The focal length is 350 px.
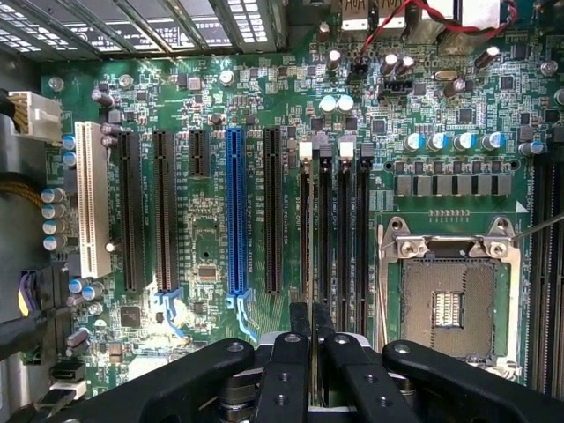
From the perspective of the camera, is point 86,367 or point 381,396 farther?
point 86,367

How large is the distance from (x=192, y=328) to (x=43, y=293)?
0.266 feet

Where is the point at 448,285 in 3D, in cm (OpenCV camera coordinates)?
(9.1, 3.8, 18.8)

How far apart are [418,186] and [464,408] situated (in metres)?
0.121

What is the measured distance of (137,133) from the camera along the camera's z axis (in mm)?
193

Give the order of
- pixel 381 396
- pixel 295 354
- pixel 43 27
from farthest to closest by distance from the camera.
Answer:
pixel 43 27 → pixel 295 354 → pixel 381 396

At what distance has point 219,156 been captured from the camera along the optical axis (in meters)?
0.193

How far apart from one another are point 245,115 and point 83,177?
3.66 inches

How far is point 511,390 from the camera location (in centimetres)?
8.0

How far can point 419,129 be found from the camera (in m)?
0.185

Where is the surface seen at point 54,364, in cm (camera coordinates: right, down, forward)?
(-13.6, 8.9, 20.5)

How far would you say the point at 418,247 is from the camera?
18.4 centimetres

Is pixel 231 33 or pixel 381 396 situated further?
pixel 231 33

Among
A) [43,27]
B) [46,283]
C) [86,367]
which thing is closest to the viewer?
[43,27]

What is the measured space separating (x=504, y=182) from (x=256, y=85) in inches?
5.57

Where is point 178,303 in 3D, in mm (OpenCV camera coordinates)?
(-60, 51, 201)

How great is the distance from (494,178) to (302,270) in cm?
11.2

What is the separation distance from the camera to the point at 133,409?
72 millimetres

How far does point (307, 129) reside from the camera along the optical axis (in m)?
0.189

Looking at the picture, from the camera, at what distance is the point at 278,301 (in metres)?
0.197

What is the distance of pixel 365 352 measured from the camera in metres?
0.104

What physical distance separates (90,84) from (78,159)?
46 mm

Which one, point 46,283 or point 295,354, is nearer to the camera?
point 295,354
